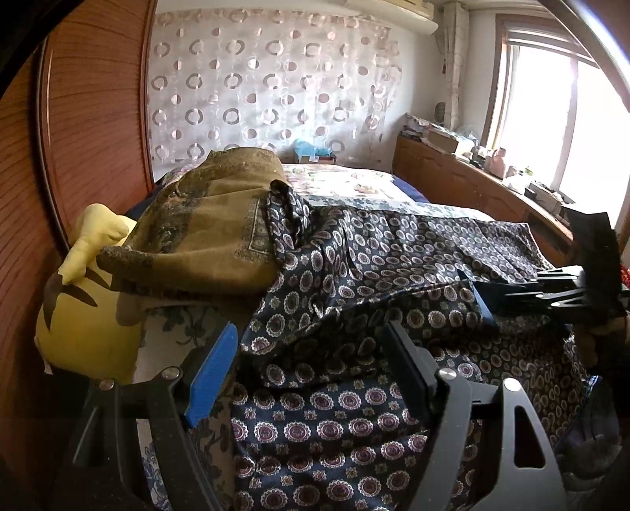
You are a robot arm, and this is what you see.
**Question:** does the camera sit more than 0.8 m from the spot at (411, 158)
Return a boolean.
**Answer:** True

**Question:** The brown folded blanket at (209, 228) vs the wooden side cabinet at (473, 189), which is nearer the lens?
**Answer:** The brown folded blanket.

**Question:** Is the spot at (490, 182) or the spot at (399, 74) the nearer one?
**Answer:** The spot at (490, 182).

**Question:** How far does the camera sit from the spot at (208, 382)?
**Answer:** 0.075 m.

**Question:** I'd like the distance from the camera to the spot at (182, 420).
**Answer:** 0.055 m.

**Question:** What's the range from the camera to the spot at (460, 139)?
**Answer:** 1.418 m.

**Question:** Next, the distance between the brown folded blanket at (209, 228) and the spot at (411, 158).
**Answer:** 2.199 m.

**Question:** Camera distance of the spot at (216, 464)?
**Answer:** 0.098 m.

